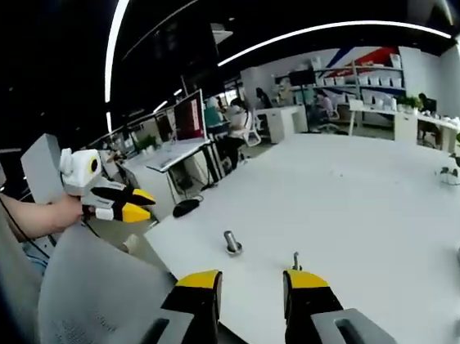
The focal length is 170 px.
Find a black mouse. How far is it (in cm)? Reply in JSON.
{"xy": [185, 207], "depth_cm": 60.7}
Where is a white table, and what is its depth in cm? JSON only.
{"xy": [363, 203], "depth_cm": 41.4}
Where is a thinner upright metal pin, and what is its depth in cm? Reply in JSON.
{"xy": [296, 261], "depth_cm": 29.1}
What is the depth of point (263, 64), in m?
5.038
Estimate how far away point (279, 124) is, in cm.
359.0
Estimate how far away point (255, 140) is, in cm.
281.1
